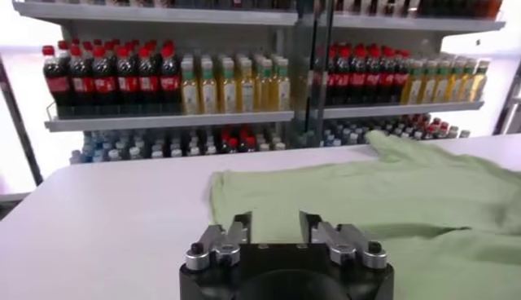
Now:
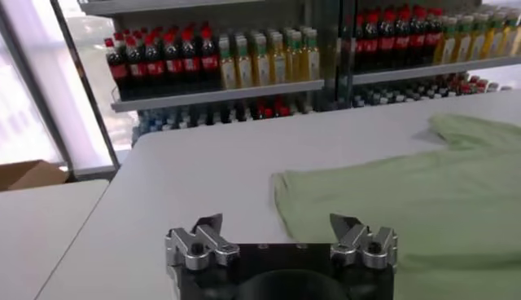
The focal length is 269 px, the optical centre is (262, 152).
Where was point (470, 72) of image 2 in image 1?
[432, 114]
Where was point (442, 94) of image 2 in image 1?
[409, 133]
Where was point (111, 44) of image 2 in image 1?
[51, 52]
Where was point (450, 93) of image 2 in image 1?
[416, 133]
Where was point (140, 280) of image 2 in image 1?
out of view
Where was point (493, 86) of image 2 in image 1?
[454, 128]
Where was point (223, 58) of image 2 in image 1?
[185, 80]
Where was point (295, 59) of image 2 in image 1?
[265, 88]
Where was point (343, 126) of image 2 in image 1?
[315, 169]
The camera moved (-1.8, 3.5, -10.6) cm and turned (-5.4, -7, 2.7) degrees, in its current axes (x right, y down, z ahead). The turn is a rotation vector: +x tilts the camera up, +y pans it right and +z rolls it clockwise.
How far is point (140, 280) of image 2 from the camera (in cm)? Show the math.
Match in image 1: out of view, so can't triangulate
Depth by eye ≈ 29.7 cm
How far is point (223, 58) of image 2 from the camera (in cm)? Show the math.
Match in image 1: (185, 80)
Lens distortion: small
Corrected for the turn = (185, 80) rotated by (5.4, 7, -2.7) degrees = (214, 57)
Disparity in x = 214 - 223 = -9 px, too small to triangulate
Depth by eye ≈ 107.7 cm
